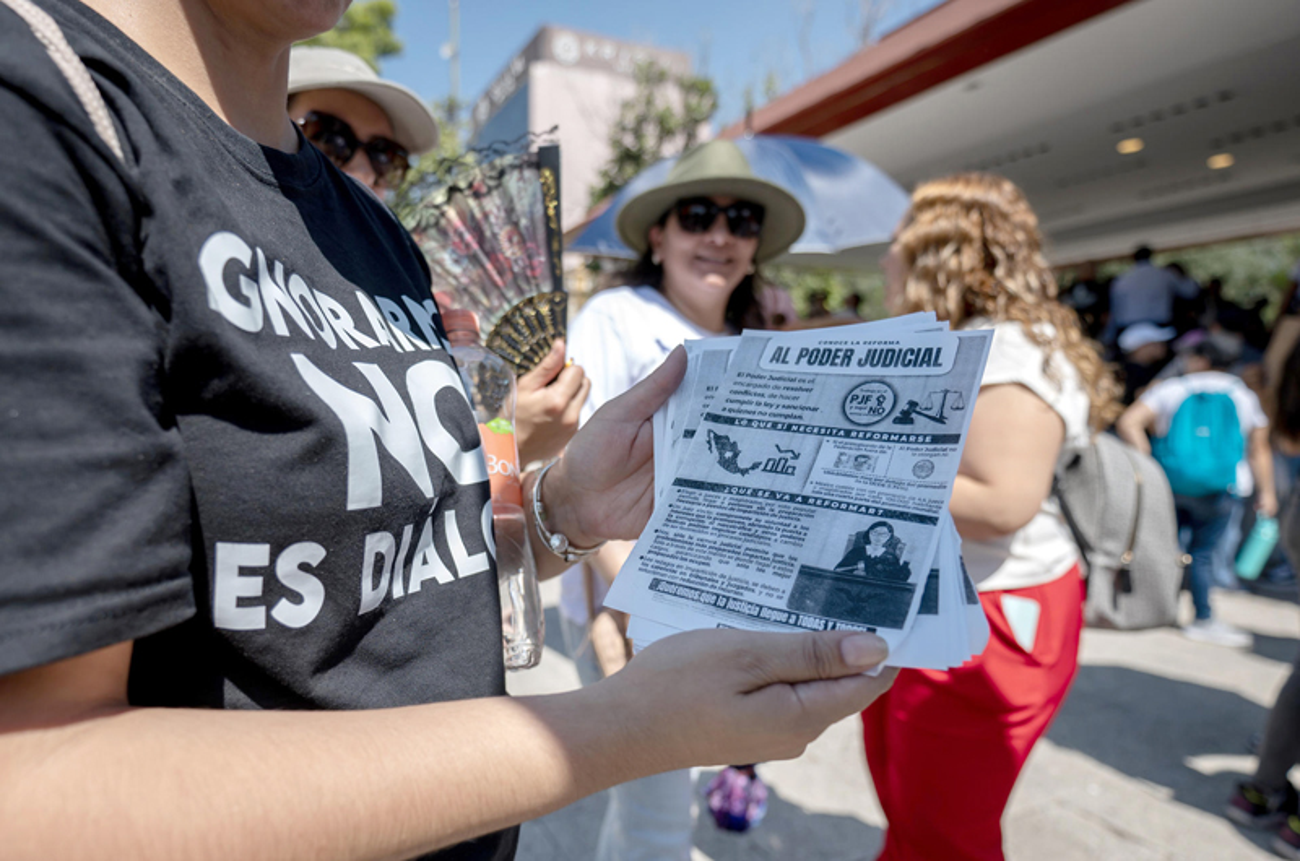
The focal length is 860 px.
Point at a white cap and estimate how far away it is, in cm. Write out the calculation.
Location: (366, 85)
Endpoints: (291, 51), (436, 134)
Size in the image = sqrt((436 - 291)^2 + (134 - 51)^2) = 167 px
Real size: about 23.5 cm
Depth = focal length * real size / size in the image = 860 * 23.5 / 167 = 121.0 cm
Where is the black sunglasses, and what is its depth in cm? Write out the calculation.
Location: (350, 143)
Endpoints: (298, 121), (408, 169)
Size in the image = sqrt((408 - 298)^2 + (169 - 121)^2) = 120 px
Real size: about 17.5 cm
Depth = focal length * real size / size in the image = 860 * 17.5 / 120 = 125.4 cm
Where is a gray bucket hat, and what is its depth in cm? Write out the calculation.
Location: (720, 182)
Endpoints: (624, 203), (798, 202)
Size in the image = sqrt((798 - 624)^2 + (203 - 202)^2) = 174 px
Real size: about 27.1 cm
Depth = focal length * real size / size in the image = 860 * 27.1 / 174 = 133.9 cm
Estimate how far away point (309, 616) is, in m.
0.512
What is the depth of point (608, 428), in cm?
68.4
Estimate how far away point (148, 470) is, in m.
0.439
